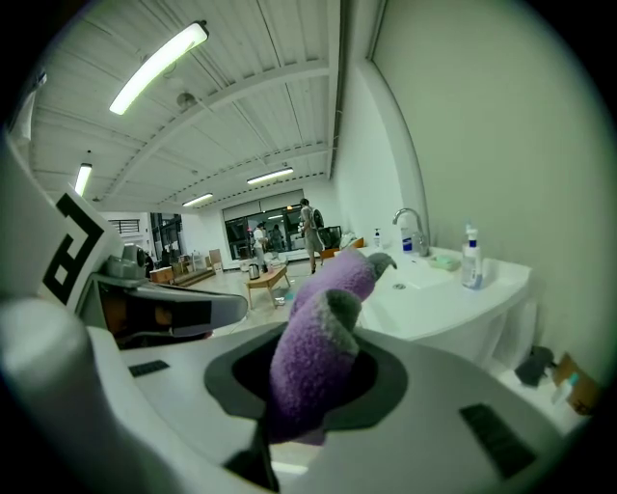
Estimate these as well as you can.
**Question:** The surface at (238, 194) nearer to the lens than the purple cloth at (317, 357)? Yes or no?
**Answer:** No

**Question:** hey which is further back, the surface at (326, 135) or the surface at (434, 169)
**Answer:** surface at (326, 135)

**Question:** I need the actual distance from the purple cloth at (317, 357) to the surface at (247, 142), not the on-screen one. [cm] Digits only.
**Answer:** 324

**Question:** How far does the camera sit from the surface at (419, 213) (cm)? Digits only.
**Answer:** 85

